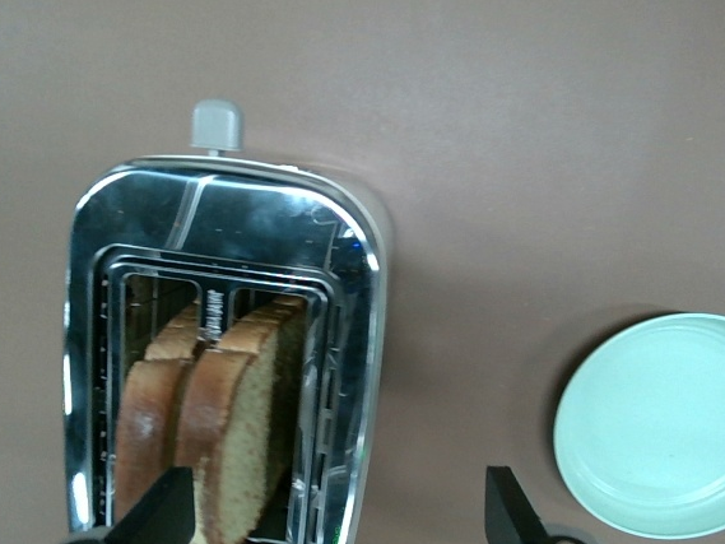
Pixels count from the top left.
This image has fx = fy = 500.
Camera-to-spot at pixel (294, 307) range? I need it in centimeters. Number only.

25.1

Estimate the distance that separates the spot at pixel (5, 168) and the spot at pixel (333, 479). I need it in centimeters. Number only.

37.9

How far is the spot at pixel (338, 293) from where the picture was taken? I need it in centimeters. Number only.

22.3

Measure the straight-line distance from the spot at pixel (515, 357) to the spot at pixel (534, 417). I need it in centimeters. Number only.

5.8

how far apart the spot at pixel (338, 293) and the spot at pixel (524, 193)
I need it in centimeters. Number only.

22.5

